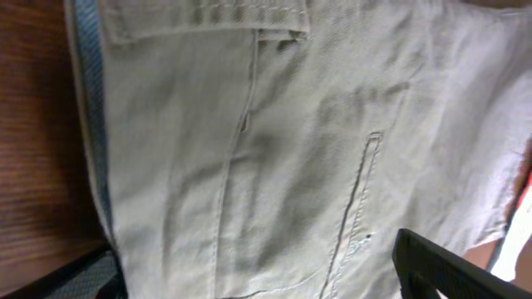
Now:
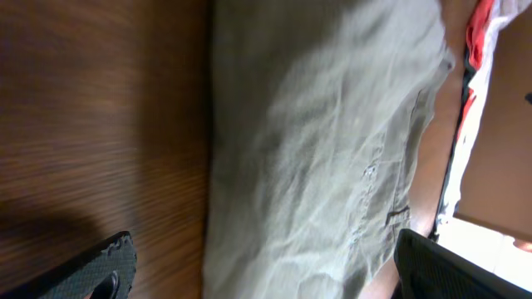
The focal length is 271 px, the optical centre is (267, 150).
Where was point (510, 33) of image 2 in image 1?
out of view
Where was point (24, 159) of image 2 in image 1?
out of view
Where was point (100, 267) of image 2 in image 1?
on the gripper
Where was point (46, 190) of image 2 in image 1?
out of view
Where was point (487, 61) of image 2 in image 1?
out of view
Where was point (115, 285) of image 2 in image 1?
on the gripper
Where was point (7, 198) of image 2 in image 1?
out of view
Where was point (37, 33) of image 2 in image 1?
out of view
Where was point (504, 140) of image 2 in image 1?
out of view
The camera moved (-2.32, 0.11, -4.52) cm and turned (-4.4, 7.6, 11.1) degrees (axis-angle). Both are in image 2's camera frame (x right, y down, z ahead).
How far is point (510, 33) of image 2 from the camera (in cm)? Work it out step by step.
Match in image 1: out of view, so can't triangulate
Depth ≈ 66.7 cm
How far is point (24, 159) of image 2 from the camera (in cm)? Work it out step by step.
Match in image 1: out of view, so can't triangulate
Depth ≈ 8.1 cm
